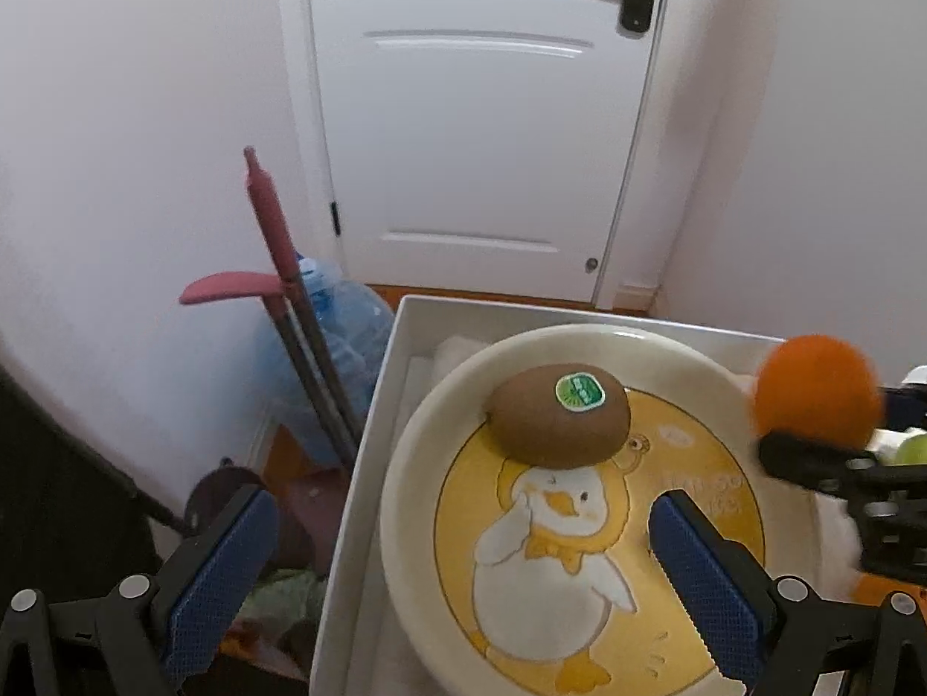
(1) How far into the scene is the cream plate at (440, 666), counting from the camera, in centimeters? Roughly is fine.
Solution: About 12 cm from the camera.
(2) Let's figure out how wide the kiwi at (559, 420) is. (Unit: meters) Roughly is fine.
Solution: Approximately 0.06 m.
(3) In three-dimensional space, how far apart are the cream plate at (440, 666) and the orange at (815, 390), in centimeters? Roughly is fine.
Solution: Just about 17 cm.
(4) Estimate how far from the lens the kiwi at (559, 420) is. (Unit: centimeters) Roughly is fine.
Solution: The kiwi at (559, 420) sits about 18 cm away.
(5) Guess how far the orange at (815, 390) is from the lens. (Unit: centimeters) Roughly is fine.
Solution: Approximately 14 cm.
